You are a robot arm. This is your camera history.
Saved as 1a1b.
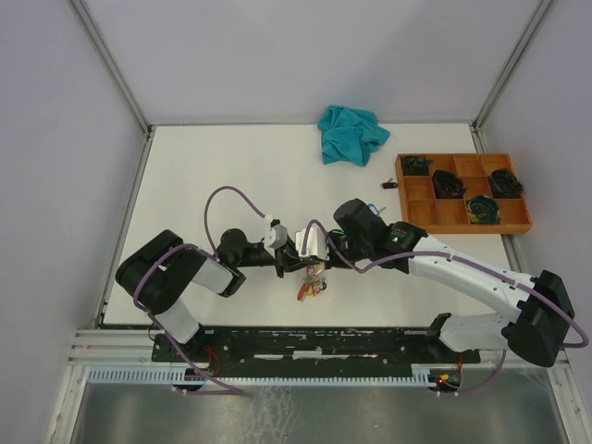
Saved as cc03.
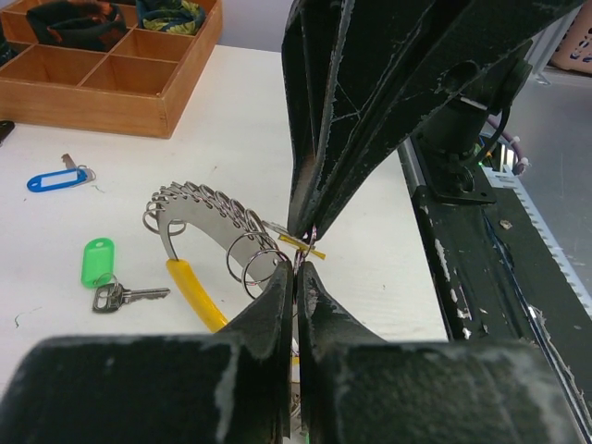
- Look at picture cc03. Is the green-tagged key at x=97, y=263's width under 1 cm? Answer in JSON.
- {"result": false}
